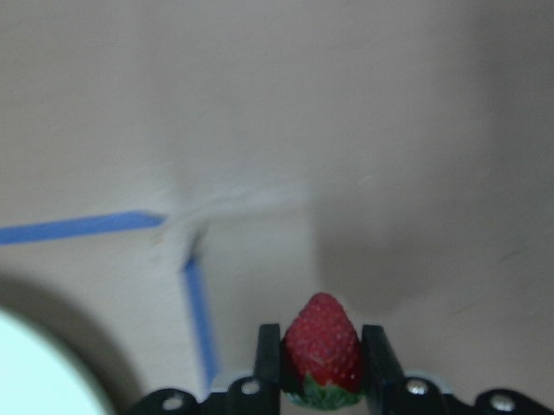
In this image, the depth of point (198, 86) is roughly 201mm.
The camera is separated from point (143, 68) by 203mm.
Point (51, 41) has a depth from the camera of 207mm.
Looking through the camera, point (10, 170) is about 216mm away.
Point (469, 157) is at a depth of 190mm.
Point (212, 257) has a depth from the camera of 212mm.
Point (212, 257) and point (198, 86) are 80mm apart.
